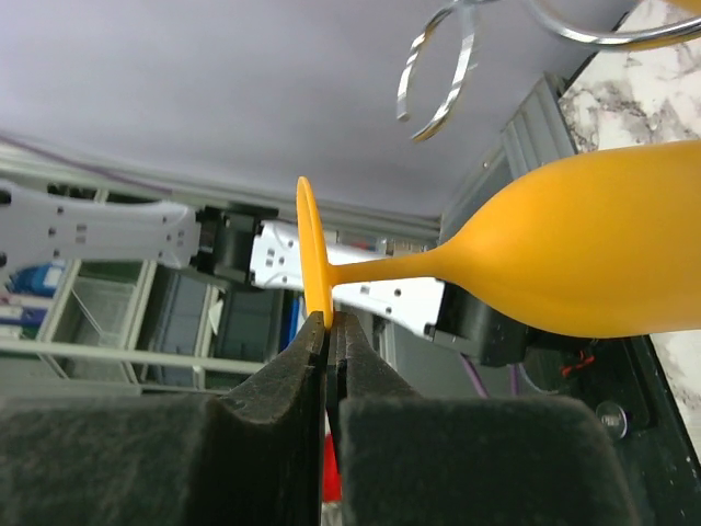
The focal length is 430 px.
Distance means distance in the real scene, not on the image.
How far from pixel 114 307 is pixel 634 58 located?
198.6 cm

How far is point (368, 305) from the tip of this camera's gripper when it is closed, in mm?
218

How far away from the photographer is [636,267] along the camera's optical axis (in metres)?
0.15

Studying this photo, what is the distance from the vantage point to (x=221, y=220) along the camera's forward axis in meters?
0.44

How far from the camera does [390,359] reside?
2.777ft

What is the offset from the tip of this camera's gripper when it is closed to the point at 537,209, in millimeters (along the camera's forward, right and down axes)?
(6, 73, -38)

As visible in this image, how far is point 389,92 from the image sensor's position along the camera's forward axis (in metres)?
0.52

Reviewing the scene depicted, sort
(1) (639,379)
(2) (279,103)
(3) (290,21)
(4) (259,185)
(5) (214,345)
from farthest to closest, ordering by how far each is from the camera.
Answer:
(5) (214,345) > (4) (259,185) > (2) (279,103) > (3) (290,21) > (1) (639,379)

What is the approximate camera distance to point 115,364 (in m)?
1.82

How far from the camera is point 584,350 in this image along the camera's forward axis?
0.38m

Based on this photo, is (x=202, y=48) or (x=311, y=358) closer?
(x=311, y=358)

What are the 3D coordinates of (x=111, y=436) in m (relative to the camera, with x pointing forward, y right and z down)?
(0.032, -0.018, 0.013)

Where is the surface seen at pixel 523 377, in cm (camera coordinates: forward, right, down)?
(46.1, 18.3, 12.1)

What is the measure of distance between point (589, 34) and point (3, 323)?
2.20 meters

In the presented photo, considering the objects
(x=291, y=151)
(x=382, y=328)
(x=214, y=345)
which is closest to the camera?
(x=291, y=151)

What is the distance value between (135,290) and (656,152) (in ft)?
6.61

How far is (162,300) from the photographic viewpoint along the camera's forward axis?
1.91m

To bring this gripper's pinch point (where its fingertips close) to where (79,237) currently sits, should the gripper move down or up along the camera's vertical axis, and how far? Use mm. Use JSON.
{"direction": "up", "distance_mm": 41}

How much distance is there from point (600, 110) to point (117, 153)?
0.60 meters

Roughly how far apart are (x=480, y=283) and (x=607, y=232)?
1.85 inches

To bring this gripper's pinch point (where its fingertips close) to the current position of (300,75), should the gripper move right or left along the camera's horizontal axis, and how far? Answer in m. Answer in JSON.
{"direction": "left", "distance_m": 0.053}

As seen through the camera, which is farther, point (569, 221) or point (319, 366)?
point (569, 221)

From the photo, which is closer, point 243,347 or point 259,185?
point 259,185

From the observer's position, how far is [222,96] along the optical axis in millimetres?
518

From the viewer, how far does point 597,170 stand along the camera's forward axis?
159 mm

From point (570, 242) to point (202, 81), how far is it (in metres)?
0.48

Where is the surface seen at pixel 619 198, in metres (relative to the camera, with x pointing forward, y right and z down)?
(0.151, 0.094, -0.023)
